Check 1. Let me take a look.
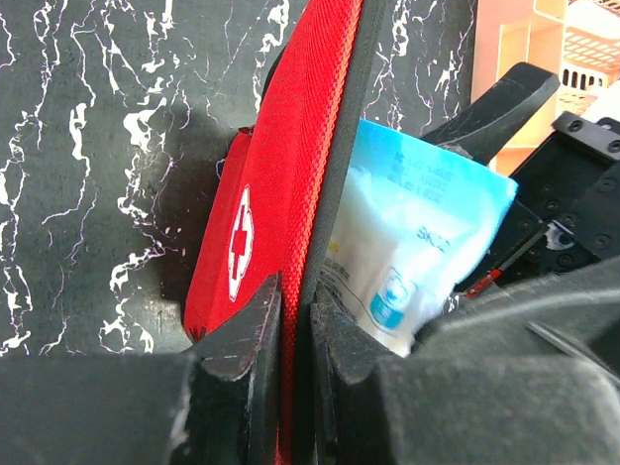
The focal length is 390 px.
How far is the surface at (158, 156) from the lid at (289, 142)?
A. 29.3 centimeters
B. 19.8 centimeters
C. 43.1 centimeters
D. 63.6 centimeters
A.
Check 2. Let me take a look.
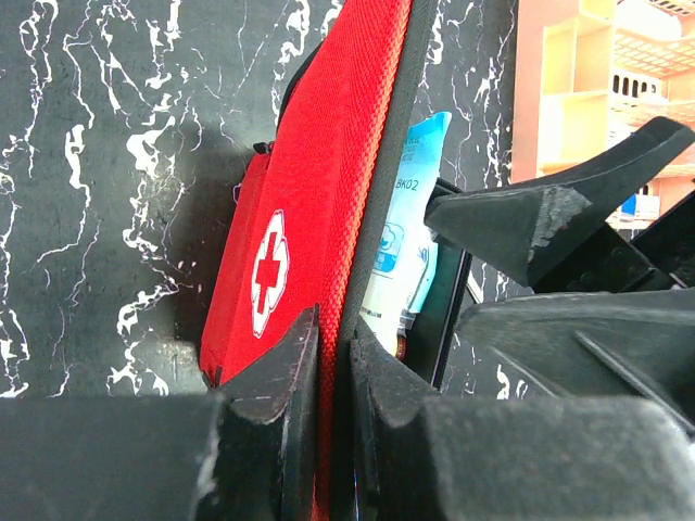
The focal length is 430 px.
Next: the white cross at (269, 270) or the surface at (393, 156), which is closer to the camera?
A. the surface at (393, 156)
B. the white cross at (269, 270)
A.
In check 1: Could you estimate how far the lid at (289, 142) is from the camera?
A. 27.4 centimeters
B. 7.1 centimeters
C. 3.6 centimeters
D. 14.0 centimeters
D.
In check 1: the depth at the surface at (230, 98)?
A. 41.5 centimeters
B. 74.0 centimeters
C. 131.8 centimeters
A.
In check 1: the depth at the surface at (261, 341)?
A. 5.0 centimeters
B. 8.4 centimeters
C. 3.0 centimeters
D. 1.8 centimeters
B.
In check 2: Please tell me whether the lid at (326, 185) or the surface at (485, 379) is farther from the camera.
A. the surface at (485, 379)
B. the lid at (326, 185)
A.
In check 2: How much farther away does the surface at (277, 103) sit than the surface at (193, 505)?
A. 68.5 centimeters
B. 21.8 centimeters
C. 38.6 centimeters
C.
